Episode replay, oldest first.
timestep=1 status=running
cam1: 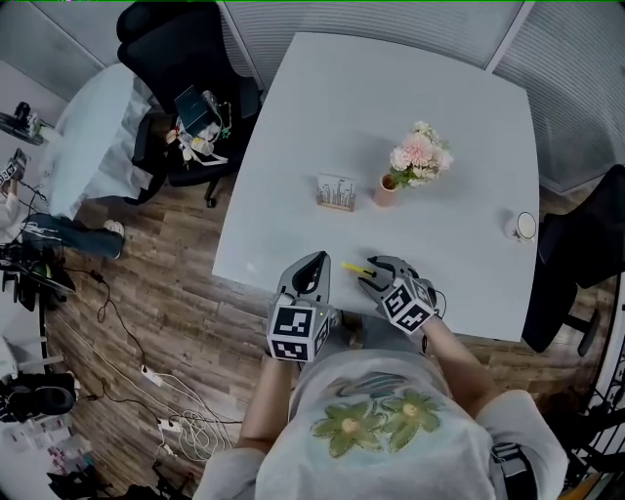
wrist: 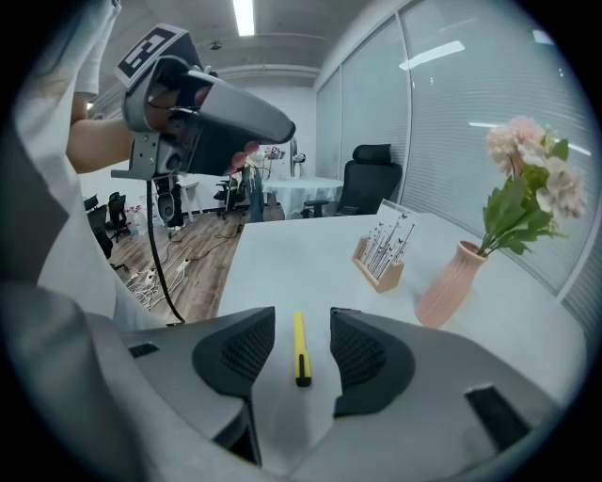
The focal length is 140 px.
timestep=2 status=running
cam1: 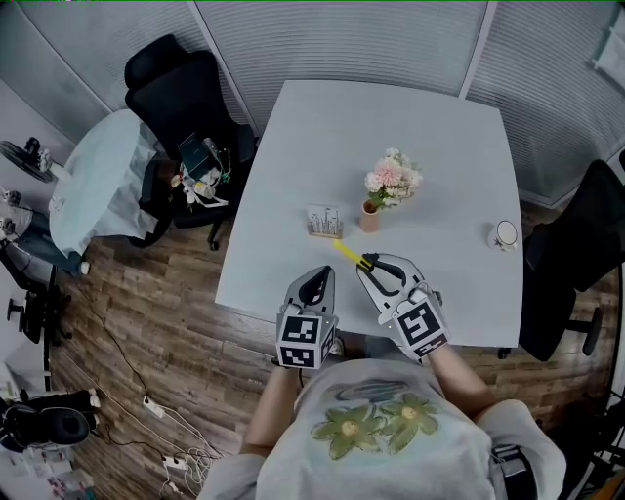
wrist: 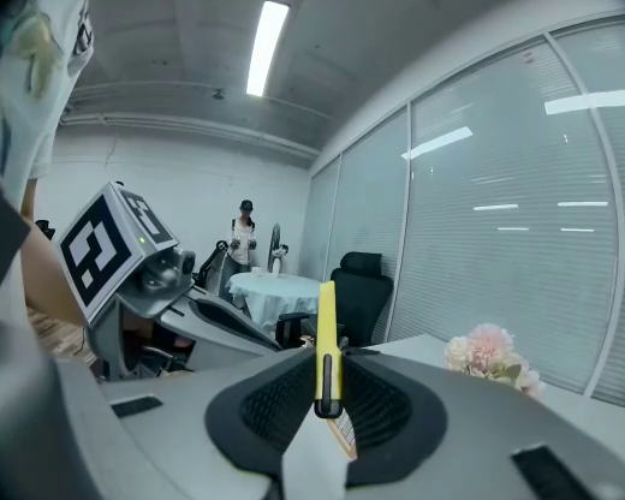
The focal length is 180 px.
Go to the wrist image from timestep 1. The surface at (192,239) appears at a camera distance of 1.949 meters.
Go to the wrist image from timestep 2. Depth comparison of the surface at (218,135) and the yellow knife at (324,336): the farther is the surface at (218,135).
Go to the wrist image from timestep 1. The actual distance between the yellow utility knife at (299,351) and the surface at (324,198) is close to 1.297 meters.
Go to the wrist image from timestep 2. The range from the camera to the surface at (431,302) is 0.843 meters.
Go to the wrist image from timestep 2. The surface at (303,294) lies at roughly 1.462 meters from the camera.
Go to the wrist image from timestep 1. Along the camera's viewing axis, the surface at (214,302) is 1.032 meters out.
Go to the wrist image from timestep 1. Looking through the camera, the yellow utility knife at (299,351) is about 0.144 meters away.
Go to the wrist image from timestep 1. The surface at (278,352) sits 0.146 meters from the camera.
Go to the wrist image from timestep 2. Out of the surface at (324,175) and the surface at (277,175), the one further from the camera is the surface at (277,175).
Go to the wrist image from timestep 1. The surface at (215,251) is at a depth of 1.694 meters.
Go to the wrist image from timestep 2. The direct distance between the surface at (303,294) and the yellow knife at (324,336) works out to 1.384 meters.
